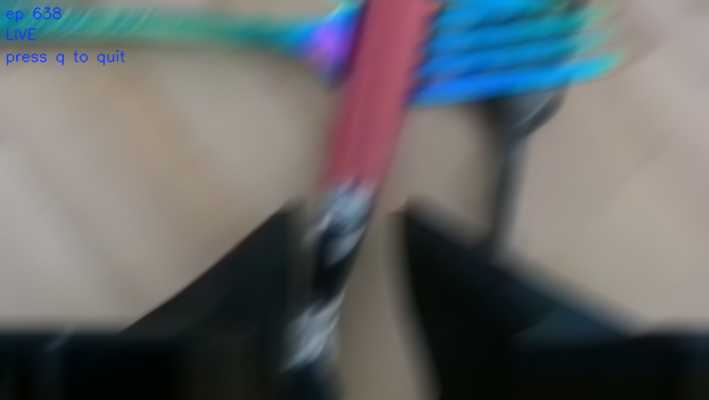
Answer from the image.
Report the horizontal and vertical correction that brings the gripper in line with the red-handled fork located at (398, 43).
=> right: 11 mm / up: 36 mm
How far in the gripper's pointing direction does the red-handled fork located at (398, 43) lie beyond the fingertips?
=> 19 mm
